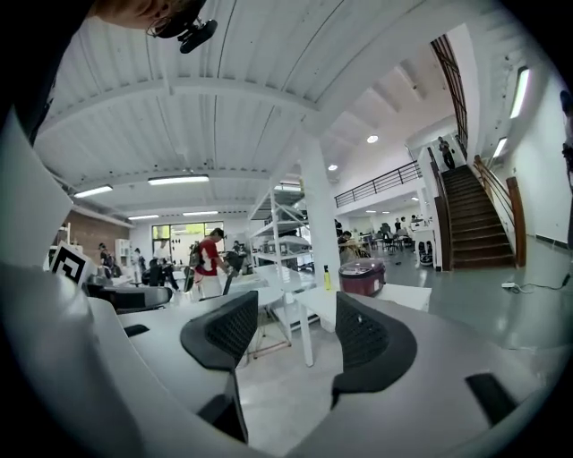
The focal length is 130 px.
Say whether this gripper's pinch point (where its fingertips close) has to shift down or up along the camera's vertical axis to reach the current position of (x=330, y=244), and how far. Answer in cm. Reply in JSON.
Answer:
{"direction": "down", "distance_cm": 13.8}

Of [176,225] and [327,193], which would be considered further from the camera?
[176,225]

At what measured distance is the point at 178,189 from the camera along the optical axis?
9.573ft

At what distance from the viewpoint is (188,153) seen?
1.809 metres

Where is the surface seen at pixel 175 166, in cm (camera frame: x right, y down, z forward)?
(-237.2, -123.2, 205.1)

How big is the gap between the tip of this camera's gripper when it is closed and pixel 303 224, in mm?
1601

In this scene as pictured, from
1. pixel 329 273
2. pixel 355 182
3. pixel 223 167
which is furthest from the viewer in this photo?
pixel 355 182

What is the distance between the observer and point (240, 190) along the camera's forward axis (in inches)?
149.96

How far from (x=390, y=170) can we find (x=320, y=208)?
21.017ft

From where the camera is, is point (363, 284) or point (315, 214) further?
point (315, 214)

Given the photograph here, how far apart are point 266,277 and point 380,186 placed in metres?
6.762

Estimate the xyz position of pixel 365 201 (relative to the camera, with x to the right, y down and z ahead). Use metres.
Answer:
(3.825, -1.428, 6.671)

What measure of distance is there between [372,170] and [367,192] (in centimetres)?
123.6

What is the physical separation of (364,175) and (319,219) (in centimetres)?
689.6

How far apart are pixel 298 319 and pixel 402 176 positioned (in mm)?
7002

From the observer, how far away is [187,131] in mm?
1393

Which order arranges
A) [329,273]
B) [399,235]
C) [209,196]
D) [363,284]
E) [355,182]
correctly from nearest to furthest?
[363,284]
[329,273]
[209,196]
[399,235]
[355,182]

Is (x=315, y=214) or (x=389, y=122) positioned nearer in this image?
(x=315, y=214)

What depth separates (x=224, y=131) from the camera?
63.48 inches

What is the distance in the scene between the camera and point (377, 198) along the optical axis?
611.9cm

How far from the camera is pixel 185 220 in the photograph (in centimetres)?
474.5

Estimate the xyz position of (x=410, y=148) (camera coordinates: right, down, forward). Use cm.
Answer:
(540.2, -373.8, 455.2)

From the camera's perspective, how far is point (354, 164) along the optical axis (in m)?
7.195

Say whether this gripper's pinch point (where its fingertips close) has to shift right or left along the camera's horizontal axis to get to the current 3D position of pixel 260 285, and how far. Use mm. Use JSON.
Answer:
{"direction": "left", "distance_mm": 506}

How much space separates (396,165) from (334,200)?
13.841ft

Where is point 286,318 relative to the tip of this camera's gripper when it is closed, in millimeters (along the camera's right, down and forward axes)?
(-76, 1016, 1317)

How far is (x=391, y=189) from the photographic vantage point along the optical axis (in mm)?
5464
